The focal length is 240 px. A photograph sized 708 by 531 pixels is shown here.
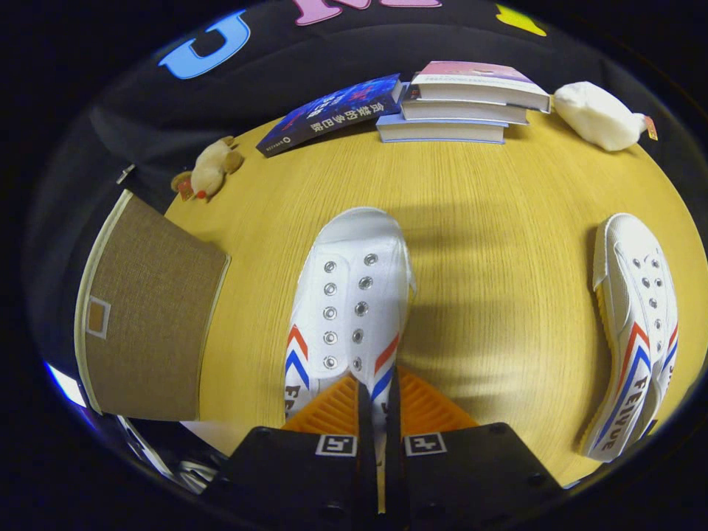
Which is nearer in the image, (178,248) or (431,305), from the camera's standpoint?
(431,305)

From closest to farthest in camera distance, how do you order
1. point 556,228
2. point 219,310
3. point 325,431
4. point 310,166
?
point 325,431
point 556,228
point 219,310
point 310,166

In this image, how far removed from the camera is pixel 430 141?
10.78 inches

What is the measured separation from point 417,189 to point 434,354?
186 mm

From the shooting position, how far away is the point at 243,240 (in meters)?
0.308

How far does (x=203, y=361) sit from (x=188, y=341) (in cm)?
4.1

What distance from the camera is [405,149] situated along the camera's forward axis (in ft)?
0.924

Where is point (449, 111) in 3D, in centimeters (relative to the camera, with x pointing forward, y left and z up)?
(21.9, -10.7, 21.6)

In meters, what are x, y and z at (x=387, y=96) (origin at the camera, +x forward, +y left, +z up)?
(0.245, -0.035, 0.259)

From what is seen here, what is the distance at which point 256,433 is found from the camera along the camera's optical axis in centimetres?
6.3

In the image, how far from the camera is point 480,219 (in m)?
0.194

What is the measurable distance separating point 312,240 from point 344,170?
0.126m

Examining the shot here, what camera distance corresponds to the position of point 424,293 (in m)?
0.181

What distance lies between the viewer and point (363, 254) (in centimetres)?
15.5

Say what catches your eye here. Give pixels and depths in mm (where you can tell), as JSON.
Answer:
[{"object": "storage box", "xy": [146, 317]}, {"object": "white canvas shoe", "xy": [352, 295], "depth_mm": 147}, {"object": "wooden table", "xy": [493, 220], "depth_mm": 188}]

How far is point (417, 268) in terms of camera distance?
0.636 ft

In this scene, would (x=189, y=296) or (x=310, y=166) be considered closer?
(x=189, y=296)

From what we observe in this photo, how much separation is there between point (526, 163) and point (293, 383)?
0.333 meters
